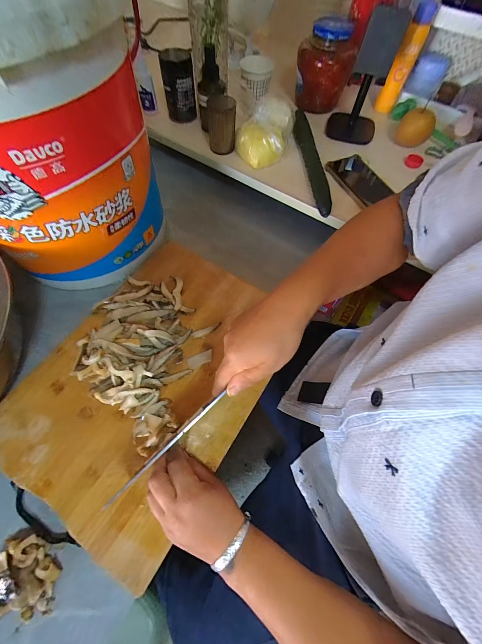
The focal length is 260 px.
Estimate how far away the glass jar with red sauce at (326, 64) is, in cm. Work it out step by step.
Edges: (329, 15), (323, 113)
True span ≈ 21.7 cm
Span in the image = √((329 − 323)² + (113 − 15)²) = 98 px
Distance = focal length × true span ÷ span in the image = 260 × 21.7 ÷ 98 = 57.6 cm
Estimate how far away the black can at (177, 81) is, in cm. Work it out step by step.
Edges: (173, 48), (182, 123)
True span ≈ 16.1 cm
Span in the image = √((182 − 173)² + (123 − 48)²) = 76 px
Distance = focal length × true span ÷ span in the image = 260 × 16.1 ÷ 76 = 55.1 cm
